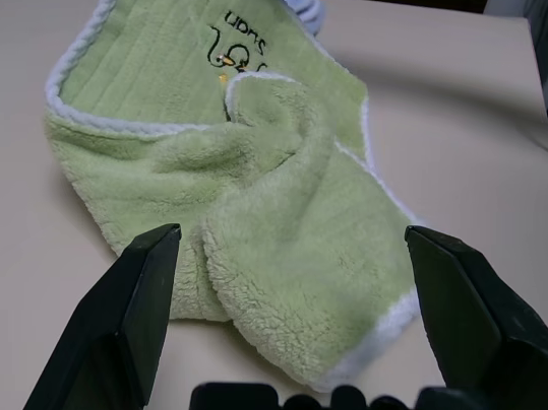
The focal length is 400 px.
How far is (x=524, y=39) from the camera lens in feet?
1.84

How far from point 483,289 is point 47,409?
0.284 ft

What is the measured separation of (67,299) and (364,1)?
0.69 m

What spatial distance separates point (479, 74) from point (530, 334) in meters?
0.47

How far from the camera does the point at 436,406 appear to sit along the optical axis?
62mm

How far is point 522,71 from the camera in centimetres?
47.7

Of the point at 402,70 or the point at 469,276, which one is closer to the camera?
the point at 469,276

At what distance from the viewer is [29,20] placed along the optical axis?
0.57m

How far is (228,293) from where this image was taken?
0.581 feet

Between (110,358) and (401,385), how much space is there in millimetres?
147

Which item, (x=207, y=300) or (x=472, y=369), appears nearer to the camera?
(x=472, y=369)

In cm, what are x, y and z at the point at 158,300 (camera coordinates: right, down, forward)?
(-2.9, 2.4, 10.0)

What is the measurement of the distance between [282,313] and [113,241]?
0.344 ft

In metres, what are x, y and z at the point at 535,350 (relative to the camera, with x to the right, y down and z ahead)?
(0.048, 0.027, 0.076)

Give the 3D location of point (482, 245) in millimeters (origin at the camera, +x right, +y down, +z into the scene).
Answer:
(129, 25, 256)

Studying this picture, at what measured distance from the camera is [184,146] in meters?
0.23

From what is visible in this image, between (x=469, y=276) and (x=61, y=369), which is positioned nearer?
(x=61, y=369)

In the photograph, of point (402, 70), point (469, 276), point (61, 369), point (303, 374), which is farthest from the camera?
point (402, 70)

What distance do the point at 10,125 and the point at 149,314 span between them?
13.03 inches

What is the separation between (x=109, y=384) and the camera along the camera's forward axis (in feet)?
0.26

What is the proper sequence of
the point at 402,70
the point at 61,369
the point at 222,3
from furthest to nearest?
the point at 402,70
the point at 222,3
the point at 61,369

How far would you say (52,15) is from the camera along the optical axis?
23.13 inches

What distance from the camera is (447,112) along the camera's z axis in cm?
39.4
